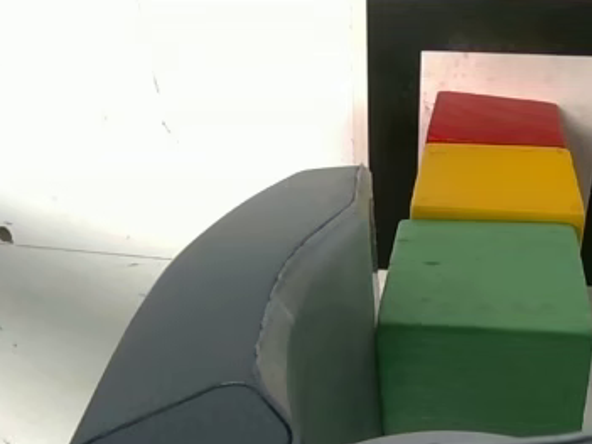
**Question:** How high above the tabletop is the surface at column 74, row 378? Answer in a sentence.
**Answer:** It's 0.0 cm up.

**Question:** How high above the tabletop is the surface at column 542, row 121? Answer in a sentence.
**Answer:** It's 1.7 cm up.

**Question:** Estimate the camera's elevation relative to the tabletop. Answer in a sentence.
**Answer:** It's 21.8 cm up.

